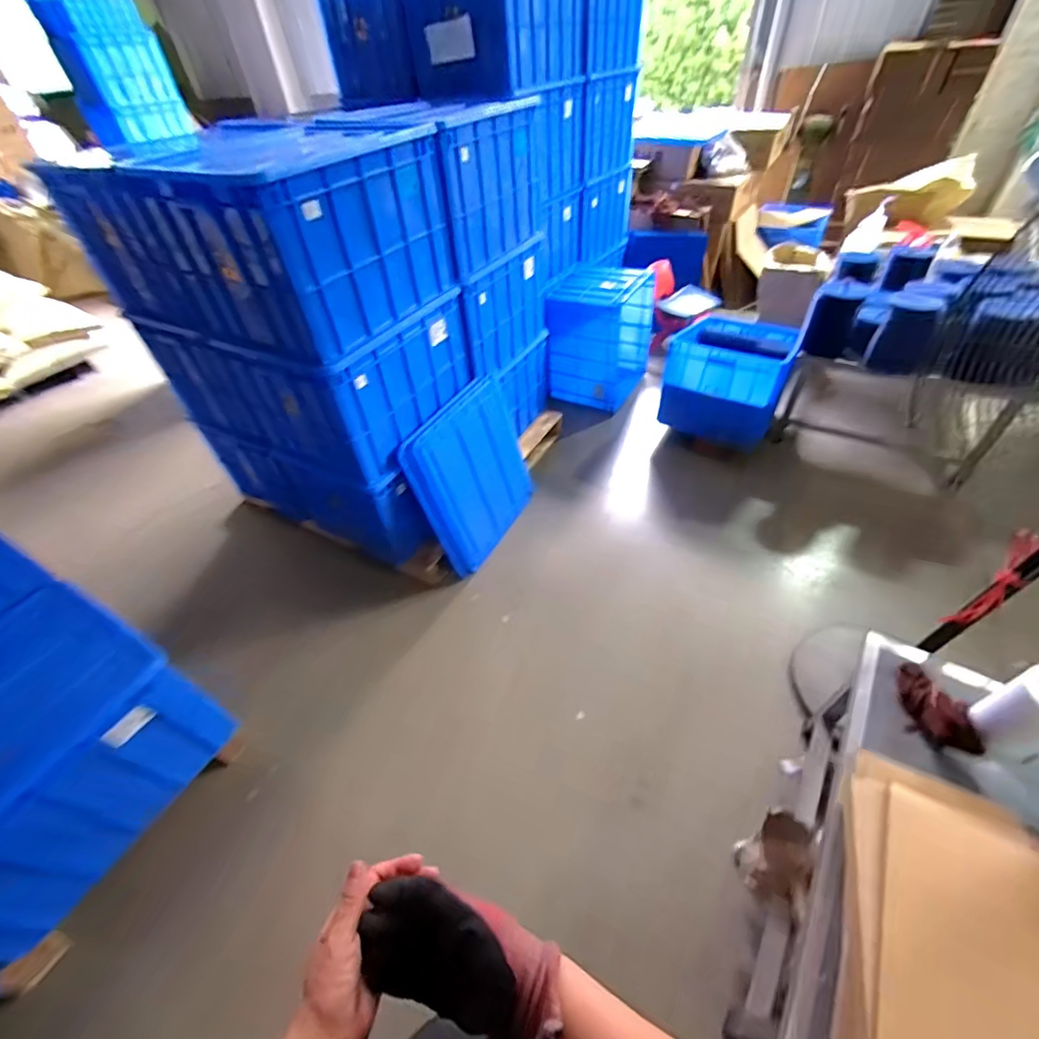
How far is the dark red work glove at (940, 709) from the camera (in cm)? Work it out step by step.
Edge pixels: (896, 677), (984, 752)
True size ≈ 23.3 cm
Size in the image = √((984 − 896)² + (752 − 677)²) = 116 px
Focal length ≈ 480 px
Distance = focal length × true size ÷ size in the image = 480 × 23.3 ÷ 116 = 96.4 cm
